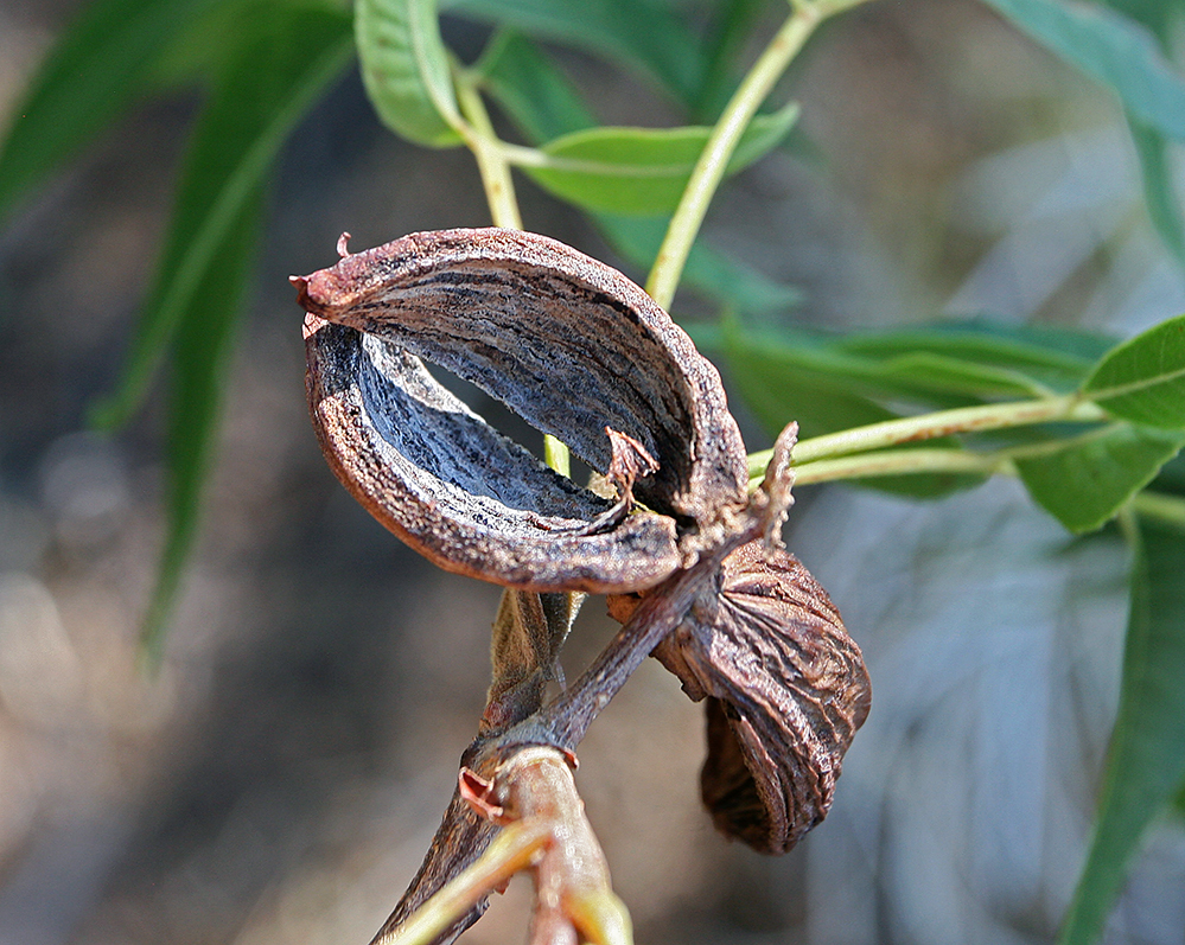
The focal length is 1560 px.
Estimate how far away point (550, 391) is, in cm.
13.6
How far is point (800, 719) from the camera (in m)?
0.134
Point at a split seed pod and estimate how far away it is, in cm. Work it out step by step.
Pixel: (546, 378)
Edges: (293, 279), (724, 513)
Size in pixels = √((724 - 293)² + (513 - 279)²) = 490 px
True size ≈ 4.1 cm
Depth = focal length × true size / size in pixels = 1560 × 4.1 / 490 = 13.1 cm
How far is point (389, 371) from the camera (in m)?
0.133
